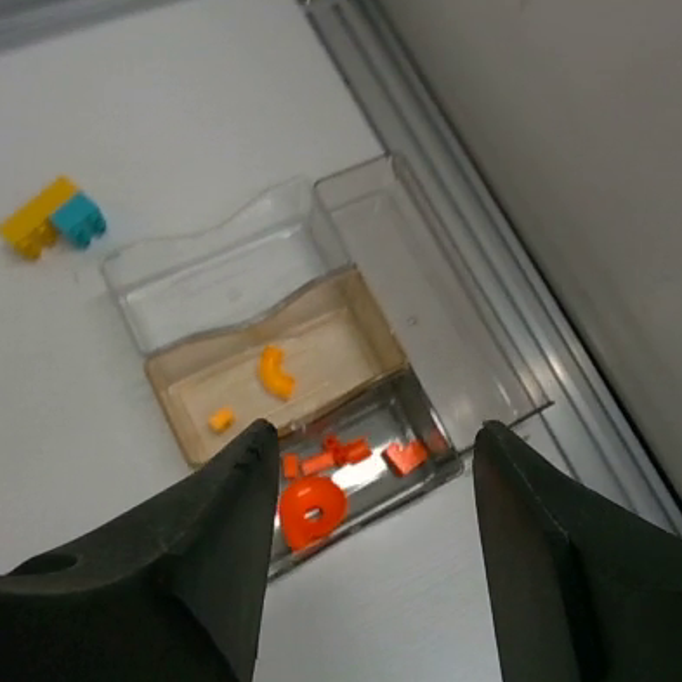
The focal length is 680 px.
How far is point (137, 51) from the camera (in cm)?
58.4
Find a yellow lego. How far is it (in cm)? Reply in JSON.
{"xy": [30, 229], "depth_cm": 48.9}
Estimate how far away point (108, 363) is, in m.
0.499
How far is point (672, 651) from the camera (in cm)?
5.2
